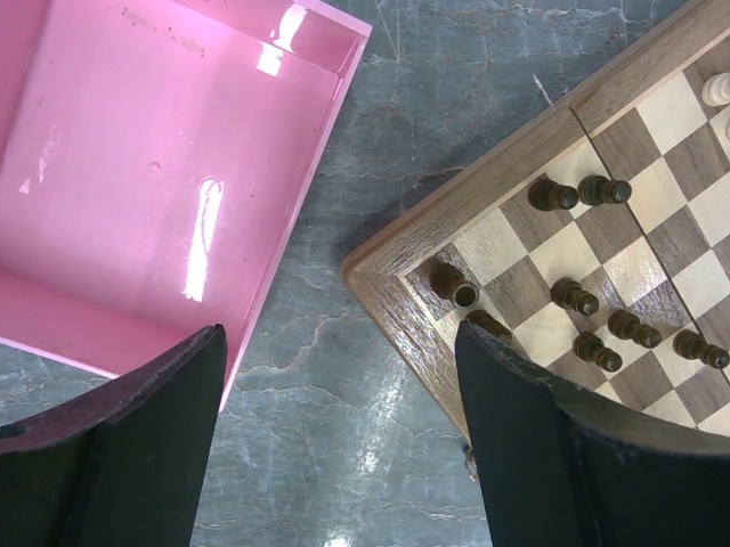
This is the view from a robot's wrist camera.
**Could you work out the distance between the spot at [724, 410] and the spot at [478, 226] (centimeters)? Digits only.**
19.5

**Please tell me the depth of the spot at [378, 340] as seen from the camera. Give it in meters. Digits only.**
0.287

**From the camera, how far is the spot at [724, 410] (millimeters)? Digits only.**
300

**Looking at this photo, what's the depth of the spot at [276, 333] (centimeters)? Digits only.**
27.8

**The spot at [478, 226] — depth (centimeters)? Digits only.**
25.5

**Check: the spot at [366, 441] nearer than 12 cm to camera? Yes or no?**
no

